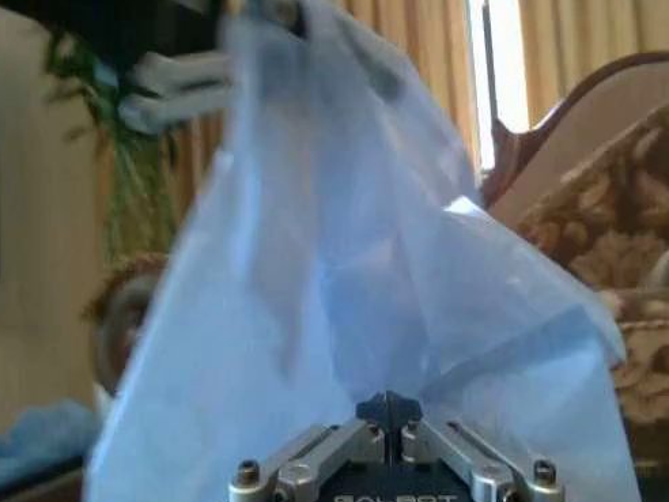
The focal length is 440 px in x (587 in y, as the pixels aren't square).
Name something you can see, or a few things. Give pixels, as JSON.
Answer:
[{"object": "bag", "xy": [354, 246]}]

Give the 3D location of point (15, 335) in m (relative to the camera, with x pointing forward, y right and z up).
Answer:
(2.153, -1.502, -0.300)

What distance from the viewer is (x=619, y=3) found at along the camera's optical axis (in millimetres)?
2122

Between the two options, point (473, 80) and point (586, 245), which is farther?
point (473, 80)

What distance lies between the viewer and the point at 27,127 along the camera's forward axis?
7.449 feet

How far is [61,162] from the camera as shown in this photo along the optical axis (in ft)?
8.024

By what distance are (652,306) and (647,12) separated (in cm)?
195.4

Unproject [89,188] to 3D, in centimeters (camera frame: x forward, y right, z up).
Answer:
(261.1, -140.0, 26.7)

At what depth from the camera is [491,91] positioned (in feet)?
7.509

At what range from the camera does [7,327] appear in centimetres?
212.2

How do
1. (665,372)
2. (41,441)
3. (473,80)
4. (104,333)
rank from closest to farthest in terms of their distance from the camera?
(665,372) → (104,333) → (41,441) → (473,80)

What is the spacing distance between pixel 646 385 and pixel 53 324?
256.1 cm

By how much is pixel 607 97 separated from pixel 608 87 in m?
0.037

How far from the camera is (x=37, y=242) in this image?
2.284m

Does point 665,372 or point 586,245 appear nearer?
point 665,372

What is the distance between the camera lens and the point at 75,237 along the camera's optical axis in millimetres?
2512

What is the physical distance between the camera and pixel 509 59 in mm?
2261

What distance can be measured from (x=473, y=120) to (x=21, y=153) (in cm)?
223.4
